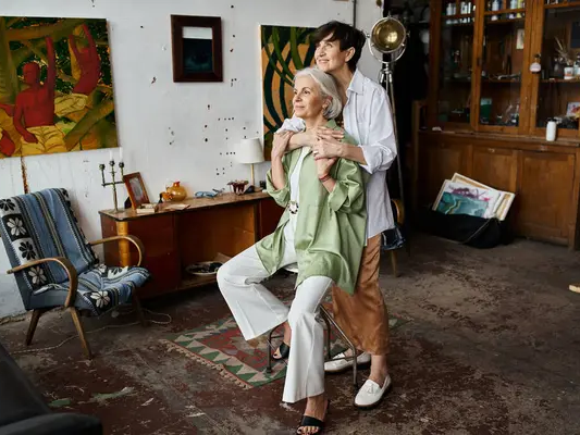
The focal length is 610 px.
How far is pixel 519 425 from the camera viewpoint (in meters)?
2.86

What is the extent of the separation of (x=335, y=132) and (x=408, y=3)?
189 inches

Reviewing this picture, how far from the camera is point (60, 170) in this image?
4241 mm

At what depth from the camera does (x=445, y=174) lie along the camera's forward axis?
21.9ft

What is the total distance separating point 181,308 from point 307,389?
1962mm

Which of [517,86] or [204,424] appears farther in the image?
[517,86]

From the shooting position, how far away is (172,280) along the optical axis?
4.47 m

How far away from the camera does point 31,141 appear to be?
4.08 metres

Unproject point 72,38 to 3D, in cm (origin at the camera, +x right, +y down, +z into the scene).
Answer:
(-145, -120, 412)

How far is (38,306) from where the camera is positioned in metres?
3.68

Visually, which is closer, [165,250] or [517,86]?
[165,250]

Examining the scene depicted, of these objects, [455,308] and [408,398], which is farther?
[455,308]

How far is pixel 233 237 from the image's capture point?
5158 millimetres

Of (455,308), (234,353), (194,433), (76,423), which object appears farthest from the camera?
(455,308)

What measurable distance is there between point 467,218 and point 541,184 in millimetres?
748

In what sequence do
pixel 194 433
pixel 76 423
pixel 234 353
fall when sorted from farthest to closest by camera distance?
pixel 234 353 → pixel 194 433 → pixel 76 423

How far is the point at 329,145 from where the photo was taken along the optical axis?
2.70 m

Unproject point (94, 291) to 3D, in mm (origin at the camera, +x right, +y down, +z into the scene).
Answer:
(-1156, 440, 3634)

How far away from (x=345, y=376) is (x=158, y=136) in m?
2.35

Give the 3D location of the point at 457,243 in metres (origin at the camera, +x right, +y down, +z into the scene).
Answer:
(1.66, 0.25, 6.07)

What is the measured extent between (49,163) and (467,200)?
3986 millimetres

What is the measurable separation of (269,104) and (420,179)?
2.48 m

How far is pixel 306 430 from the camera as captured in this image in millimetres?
2783
